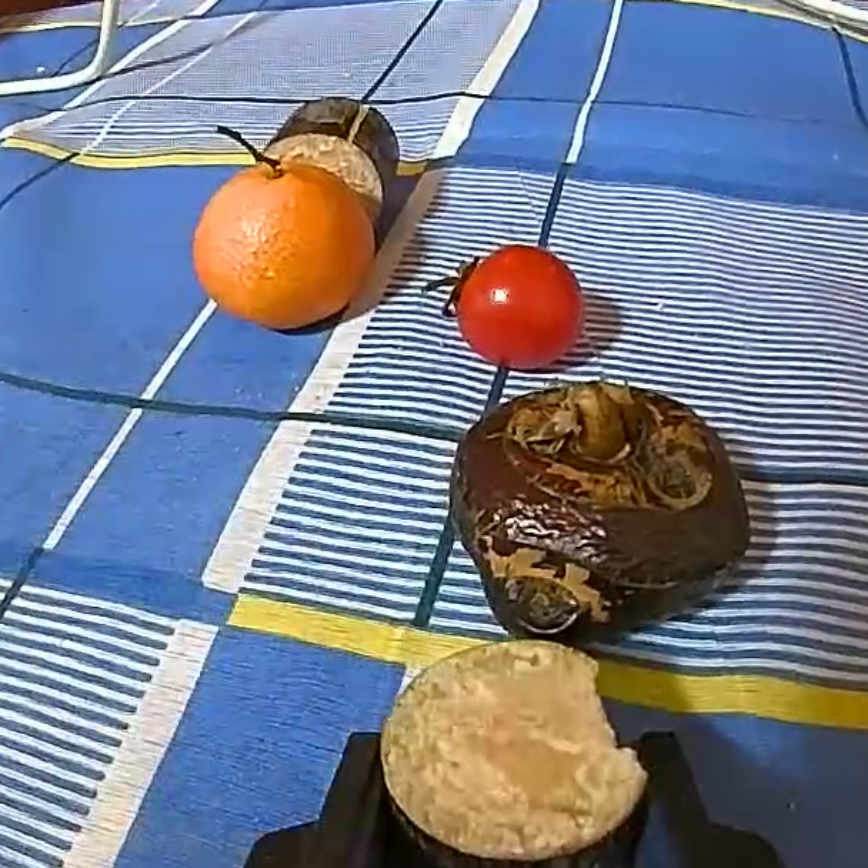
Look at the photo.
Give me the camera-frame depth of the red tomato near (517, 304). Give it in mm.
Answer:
Somewhere near 171 mm.
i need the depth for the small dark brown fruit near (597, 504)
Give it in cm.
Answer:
About 12.8 cm from the camera.
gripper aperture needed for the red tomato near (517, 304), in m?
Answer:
I'd say 0.025 m.
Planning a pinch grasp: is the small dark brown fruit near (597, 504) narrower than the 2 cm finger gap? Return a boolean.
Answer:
false
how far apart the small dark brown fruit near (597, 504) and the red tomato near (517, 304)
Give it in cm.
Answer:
approx 6.0 cm
